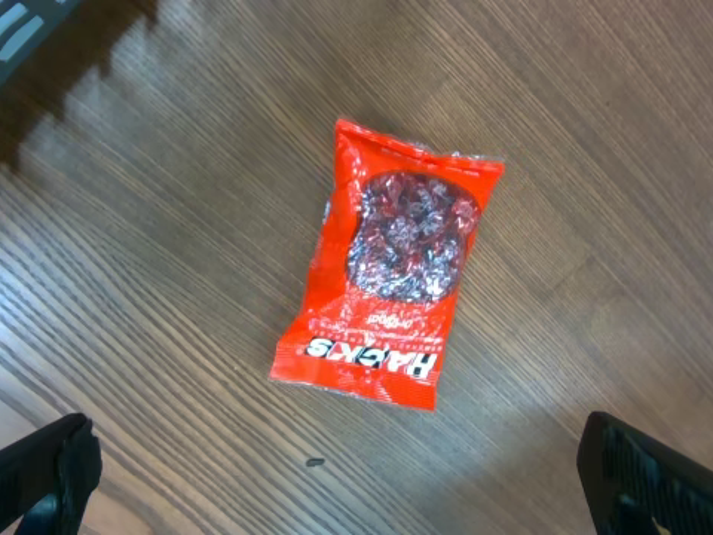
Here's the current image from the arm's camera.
the surface at (x=697, y=401) depth value: 39.6cm.
the red bag at (x=386, y=268) distance from lens: 28.2cm.
distance camera to the surface at (x=9, y=431): 28.6cm.
Euclidean the surface at (x=242, y=476)–the red bag at (x=386, y=268): 17.6cm.
Euclidean distance the surface at (x=173, y=80) to the surface at (x=697, y=401): 45.4cm.
distance from camera to the surface at (x=242, y=476): 32.4cm.
the surface at (x=293, y=253) distance to camera: 30.3cm.
